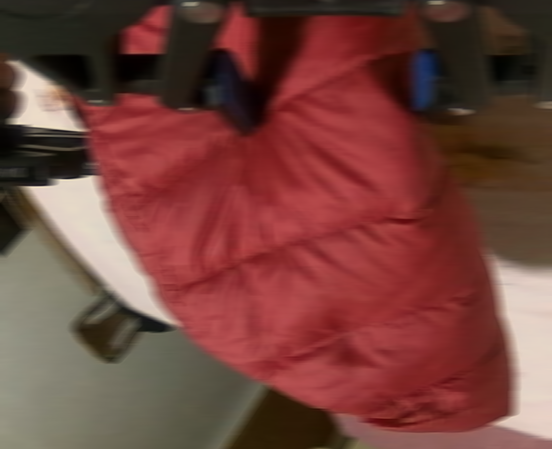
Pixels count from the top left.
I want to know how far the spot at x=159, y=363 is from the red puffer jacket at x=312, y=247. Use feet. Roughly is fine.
9 feet.
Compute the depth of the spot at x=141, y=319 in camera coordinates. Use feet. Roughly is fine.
7 feet.
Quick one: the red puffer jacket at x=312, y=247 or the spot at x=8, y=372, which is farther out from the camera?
The spot at x=8, y=372.
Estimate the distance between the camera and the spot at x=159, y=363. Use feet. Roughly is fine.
8 feet.
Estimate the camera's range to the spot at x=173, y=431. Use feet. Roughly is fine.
8 feet.
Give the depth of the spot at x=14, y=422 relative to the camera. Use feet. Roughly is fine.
6 feet.
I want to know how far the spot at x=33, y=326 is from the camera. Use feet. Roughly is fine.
6 feet.
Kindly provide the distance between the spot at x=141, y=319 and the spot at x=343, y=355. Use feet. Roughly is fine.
7 feet.
